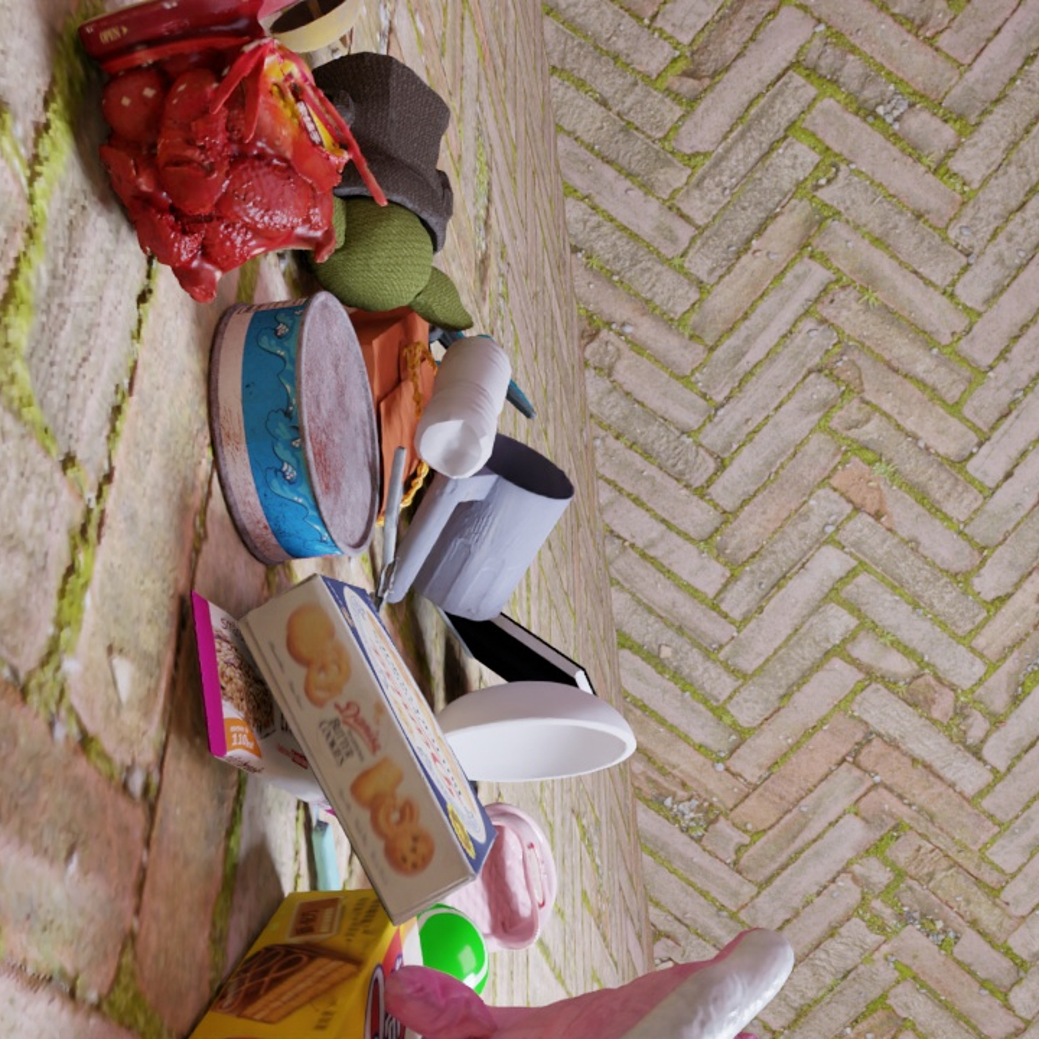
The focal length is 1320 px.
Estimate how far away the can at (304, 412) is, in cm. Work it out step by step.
Edges: (274, 301), (314, 558)
Real size parallel to the image plane ≈ 12.8 cm
Size in pixels = sqrt((314 - 274)^2 + (558 - 301)^2) = 260 px
Depth = focal length * real size / size in pixels = 1320 * 12.8 / 260 = 65.0 cm
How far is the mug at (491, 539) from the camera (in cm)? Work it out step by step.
Edges: (504, 434), (399, 602)
Real size parallel to the image plane ≈ 13.1 cm
Size in pixels = sqrt((504 - 399)^2 + (602 - 434)^2) = 198 px
Depth = focal length * real size / size in pixels = 1320 * 13.1 / 198 = 87.3 cm
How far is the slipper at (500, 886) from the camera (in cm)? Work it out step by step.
Edges: (536, 823), (485, 939)
Real size parallel to the image plane ≈ 9.1 cm
Size in pixels = sqrt((536 - 485)^2 + (939 - 823)^2) = 127 px
Depth = focal length * real size / size in pixels = 1320 * 9.1 / 127 = 94.6 cm
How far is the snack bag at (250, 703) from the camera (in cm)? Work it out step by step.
Edges: (197, 592), (301, 800)
Real size parallel to the image plane ≈ 10.7 cm
Size in pixels = sqrt((301 - 197)^2 + (800 - 592)^2) = 233 px
Depth = focal length * real size / size in pixels = 1320 * 10.7 / 233 = 60.6 cm
